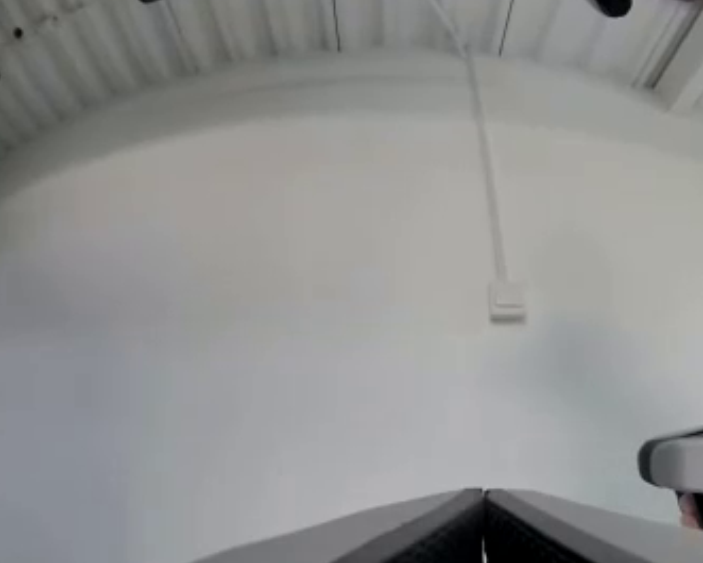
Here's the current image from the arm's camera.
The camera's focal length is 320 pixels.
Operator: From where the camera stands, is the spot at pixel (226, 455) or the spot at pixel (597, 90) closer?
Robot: spot at pixel (226, 455)
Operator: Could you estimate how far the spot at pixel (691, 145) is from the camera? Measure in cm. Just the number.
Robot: 94.8
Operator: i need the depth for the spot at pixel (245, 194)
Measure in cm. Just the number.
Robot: 110.5
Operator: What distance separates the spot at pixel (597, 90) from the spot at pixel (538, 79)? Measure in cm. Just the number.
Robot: 32.5
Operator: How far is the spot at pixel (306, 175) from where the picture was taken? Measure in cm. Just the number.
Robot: 109.0
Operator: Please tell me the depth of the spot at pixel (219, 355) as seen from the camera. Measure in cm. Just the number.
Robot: 85.2
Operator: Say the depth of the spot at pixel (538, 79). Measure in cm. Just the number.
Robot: 123.3
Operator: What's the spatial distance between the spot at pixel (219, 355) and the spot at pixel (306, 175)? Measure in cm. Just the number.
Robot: 60.2
